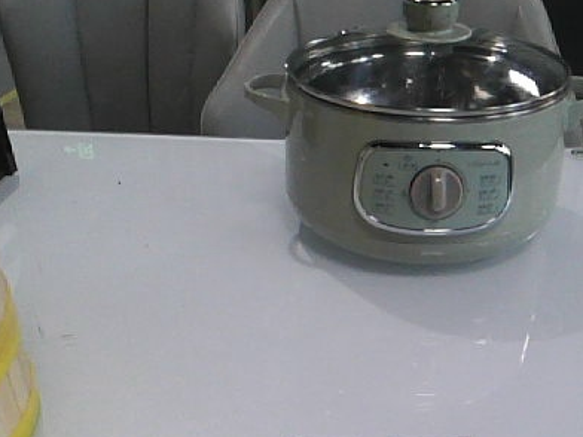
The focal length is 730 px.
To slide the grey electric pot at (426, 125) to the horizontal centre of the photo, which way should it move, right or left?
Left.
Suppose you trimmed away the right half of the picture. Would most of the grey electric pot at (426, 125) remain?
No.
